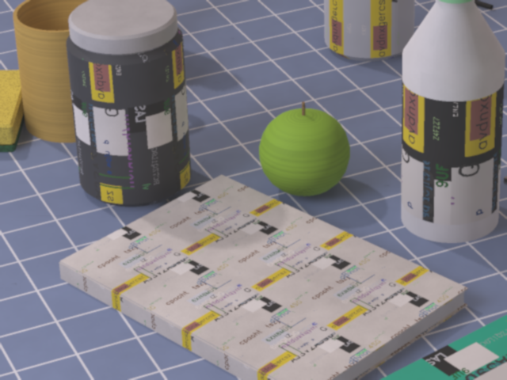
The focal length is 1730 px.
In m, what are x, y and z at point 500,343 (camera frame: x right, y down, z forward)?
(0.155, 0.096, 1.085)

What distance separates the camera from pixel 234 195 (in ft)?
4.12

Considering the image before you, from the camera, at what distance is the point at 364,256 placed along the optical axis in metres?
1.18

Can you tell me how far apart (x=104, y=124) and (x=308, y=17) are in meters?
0.37

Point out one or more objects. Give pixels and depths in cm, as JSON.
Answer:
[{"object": "jar", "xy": [129, 100], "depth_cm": 122.4}]

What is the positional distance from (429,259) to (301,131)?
0.13m

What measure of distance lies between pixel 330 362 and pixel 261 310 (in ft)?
0.24

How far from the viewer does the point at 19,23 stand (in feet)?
4.37

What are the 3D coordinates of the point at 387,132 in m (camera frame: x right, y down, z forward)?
(0.105, -0.045, 1.360)

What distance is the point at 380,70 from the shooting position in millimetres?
1454

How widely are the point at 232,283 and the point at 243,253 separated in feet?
0.12

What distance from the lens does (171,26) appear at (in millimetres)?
1224

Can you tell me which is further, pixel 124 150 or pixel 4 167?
pixel 4 167

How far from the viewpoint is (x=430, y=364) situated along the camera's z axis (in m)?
1.07

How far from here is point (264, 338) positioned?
3.609ft

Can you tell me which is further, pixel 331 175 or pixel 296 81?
pixel 296 81

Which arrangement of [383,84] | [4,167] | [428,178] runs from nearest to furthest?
[428,178], [4,167], [383,84]

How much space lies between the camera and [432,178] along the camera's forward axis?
1.20 meters
